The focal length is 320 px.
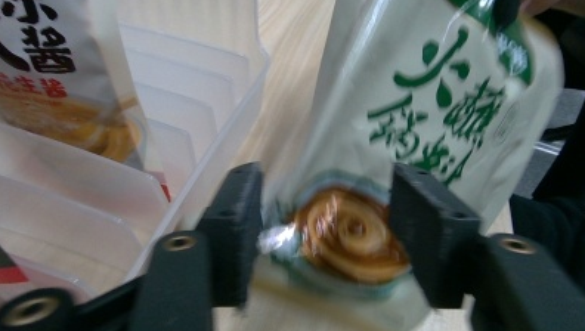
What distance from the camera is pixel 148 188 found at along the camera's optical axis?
0.156 metres

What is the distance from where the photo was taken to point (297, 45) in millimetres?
336

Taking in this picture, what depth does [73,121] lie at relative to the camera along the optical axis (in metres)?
0.151

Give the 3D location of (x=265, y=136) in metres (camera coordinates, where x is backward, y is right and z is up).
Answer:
(-0.246, -0.021, 0.022)

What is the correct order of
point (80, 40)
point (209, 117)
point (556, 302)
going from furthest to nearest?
point (209, 117) → point (80, 40) → point (556, 302)

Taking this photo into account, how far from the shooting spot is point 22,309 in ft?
0.177

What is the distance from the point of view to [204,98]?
26.7cm

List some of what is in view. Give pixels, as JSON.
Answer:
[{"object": "clear slotted rack", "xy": [229, 102]}]

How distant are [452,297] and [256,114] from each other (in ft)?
0.650

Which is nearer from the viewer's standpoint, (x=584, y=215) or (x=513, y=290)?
(x=513, y=290)

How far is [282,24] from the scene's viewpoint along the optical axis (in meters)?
0.360

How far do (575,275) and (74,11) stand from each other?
36.1 cm

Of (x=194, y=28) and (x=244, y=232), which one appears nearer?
(x=244, y=232)

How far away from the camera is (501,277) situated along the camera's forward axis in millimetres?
60

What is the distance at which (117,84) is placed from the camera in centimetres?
13.2

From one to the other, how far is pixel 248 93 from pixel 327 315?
13.7cm

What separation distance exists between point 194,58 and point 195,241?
267mm

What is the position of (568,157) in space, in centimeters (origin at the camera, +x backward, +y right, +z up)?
(-33.5, 29.5, 0.9)
